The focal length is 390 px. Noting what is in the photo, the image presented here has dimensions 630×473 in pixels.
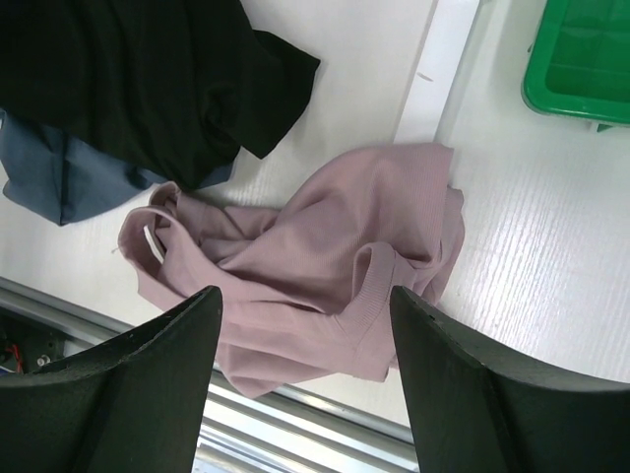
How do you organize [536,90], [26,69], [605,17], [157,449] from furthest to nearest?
1. [26,69]
2. [605,17]
3. [536,90]
4. [157,449]

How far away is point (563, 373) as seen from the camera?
0.07m

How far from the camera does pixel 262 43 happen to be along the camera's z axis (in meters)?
0.33

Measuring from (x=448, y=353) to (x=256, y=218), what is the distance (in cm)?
26.6

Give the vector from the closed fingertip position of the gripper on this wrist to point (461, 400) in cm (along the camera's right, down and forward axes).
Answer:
(3.4, 1.3, -6.9)

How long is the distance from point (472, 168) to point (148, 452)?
11.57 inches

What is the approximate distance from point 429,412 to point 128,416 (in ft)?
0.24

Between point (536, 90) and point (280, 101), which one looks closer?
point (536, 90)

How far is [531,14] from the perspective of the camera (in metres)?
0.28

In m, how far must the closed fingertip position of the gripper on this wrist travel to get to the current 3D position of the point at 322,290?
0.16

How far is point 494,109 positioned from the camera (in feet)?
0.97

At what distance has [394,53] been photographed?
0.31 m

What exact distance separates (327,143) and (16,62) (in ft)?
0.84

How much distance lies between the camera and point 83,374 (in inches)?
2.64

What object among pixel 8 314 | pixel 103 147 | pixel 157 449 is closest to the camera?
pixel 157 449

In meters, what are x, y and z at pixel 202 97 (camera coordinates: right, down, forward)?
(-0.088, -0.112, 0.301)

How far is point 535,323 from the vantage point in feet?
1.00

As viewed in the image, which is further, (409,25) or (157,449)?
(409,25)

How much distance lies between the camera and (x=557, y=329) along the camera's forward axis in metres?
0.30

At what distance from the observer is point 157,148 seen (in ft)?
1.03

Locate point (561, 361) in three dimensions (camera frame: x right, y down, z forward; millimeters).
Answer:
(196, 96, 303)

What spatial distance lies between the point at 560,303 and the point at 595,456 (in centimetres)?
29.6

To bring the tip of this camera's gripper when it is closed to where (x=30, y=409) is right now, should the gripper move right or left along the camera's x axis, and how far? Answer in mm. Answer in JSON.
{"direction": "left", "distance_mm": 32}

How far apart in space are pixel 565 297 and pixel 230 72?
313mm

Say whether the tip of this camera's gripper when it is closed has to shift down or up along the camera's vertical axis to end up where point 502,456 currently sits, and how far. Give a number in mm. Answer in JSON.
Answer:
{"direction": "down", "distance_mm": 17}

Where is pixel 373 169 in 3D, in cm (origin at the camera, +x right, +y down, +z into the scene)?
(4.3, -5.1, 28.3)

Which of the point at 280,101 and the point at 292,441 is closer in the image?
the point at 280,101
